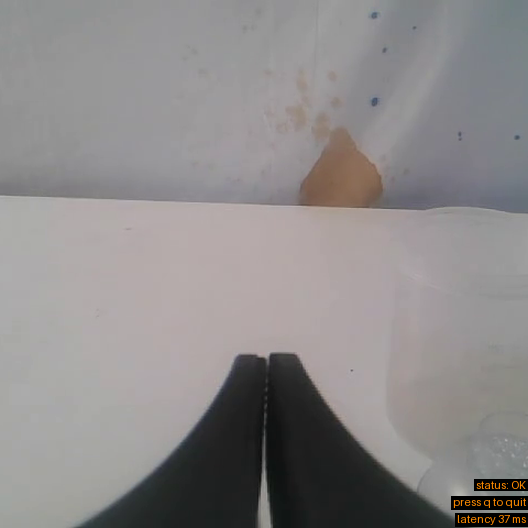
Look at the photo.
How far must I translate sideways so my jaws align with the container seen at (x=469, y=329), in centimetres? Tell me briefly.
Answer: For the container seen at (x=469, y=329): 11.4cm right.
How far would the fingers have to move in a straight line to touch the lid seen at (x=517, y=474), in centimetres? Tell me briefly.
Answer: 21.6cm.
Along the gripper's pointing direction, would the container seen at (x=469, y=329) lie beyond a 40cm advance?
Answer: No.
